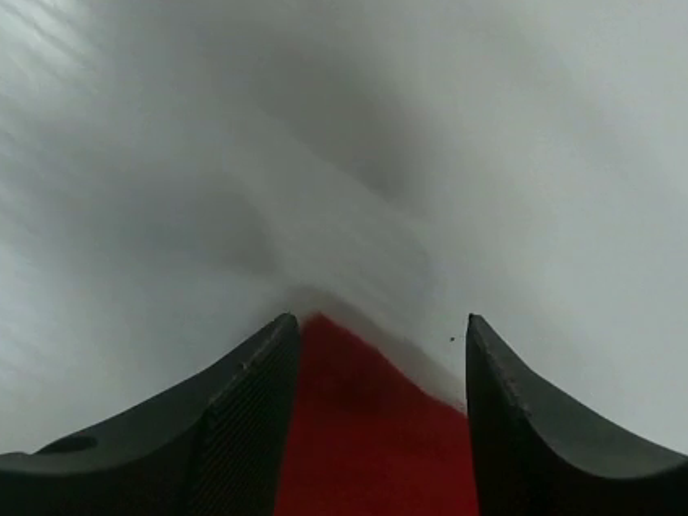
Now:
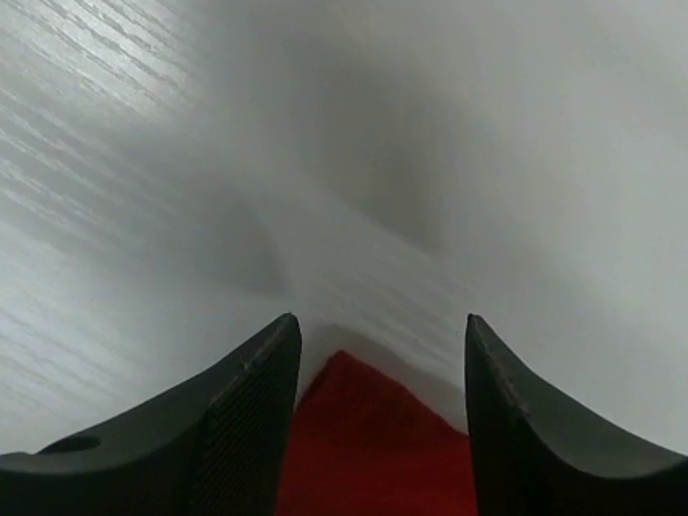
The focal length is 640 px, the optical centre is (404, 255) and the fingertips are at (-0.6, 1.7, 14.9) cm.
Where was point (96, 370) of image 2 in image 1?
[62, 352]
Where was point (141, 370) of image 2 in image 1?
[115, 355]
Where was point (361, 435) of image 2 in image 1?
[335, 399]
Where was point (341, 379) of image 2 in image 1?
[319, 341]
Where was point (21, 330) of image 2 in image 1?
out of view
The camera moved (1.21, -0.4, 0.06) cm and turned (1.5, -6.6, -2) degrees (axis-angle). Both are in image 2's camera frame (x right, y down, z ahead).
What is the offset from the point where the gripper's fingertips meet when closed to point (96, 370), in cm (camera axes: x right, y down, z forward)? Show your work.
Same point in image 1: (62, 352)
Lens distortion: small
Corrected for the turn = (62, 352) rotated by (-1.5, 6.6, 2) degrees = (147, 353)
Disparity in x = 147 - 96 = 51 px
Pixels from centre = 147 - 404 = -257 px
Depth = (focal length · move right - pixels from centre · move ahead) / disparity = (640 · 1.21 - (-257) · 0.06) / 51 = (774.4 - (-15.42)) / 51 = 789.82 / 51 = 15.5 cm
Right of the camera = (x - centre x) · depth / focal length = (96 - 404) · 15.5 / 640 = -7.5 cm
Down from the camera = (y - centre y) · depth / focal length = (370 - 255) · 15.5 / 640 = 2.8 cm
From the fingertips = (right, down, depth) - fingertips = (-7.5, 2.8, 15.5) - (-0.6, 1.7, 14.9) = (-6.9, 1.1, 0.6) cm
Between the fingers? no
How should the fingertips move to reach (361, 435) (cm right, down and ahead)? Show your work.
Same point in image 1: (335, 399)
Lens distortion: small
Corrected for the turn = (335, 399) rotated by (-1.5, 6.6, 2) degrees = (404, 415)
Disparity in x = 404 - 361 = 43 px
Pixels from centre = 404 - 404 = 0 px
Depth = (focal length · move right - pixels from centre · move ahead) / disparity = (640 · 1.21 - 0 · 0.06) / 43 = (774.4 - 0) / 43 = 774.4 / 43 = 18.0 cm
Right of the camera = (x - centre x) · depth / focal length = (361 - 404) · 18.0 / 640 = -1.2 cm
Down from the camera = (y - centre y) · depth / focal length = (435 - 255) · 18.0 / 640 = 5.1 cm
From the fingertips = (right, down, depth) - fingertips = (-1.2, 5.1, 18.0) - (-0.6, 1.7, 14.9) = (-0.6, 3.4, 3.1) cm
Between the fingers? no
